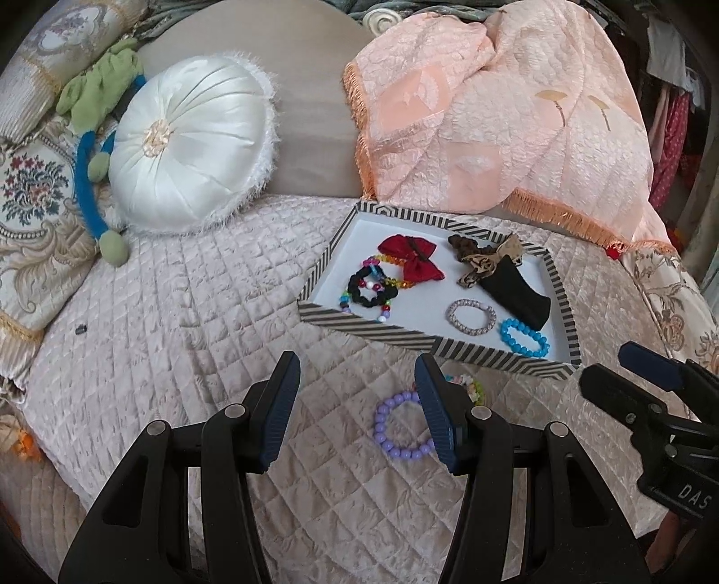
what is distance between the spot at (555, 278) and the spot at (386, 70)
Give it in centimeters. The distance is about 46.7 centimeters.
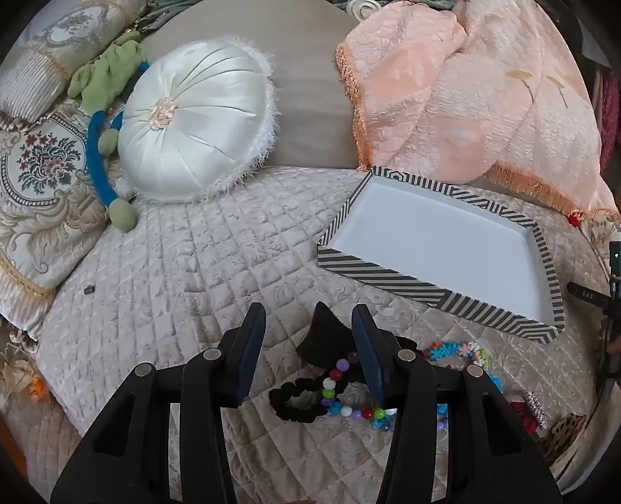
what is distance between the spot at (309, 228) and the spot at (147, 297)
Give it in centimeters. The distance is about 25.1 centimeters.
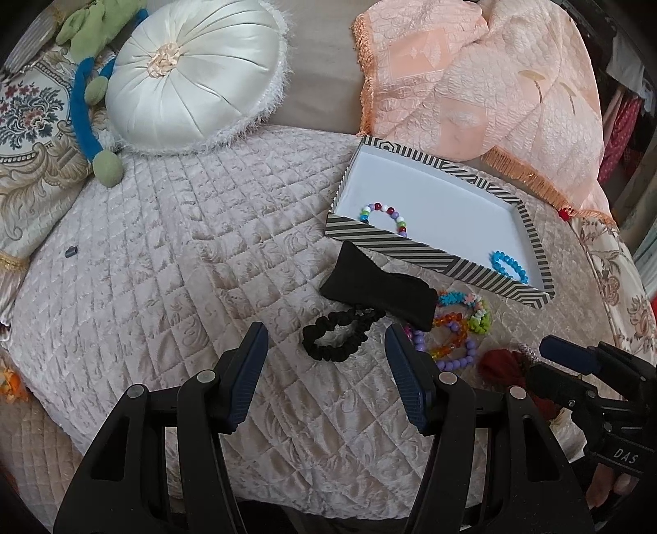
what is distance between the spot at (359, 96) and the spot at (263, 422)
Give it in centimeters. The distance is about 56.3 centimeters.
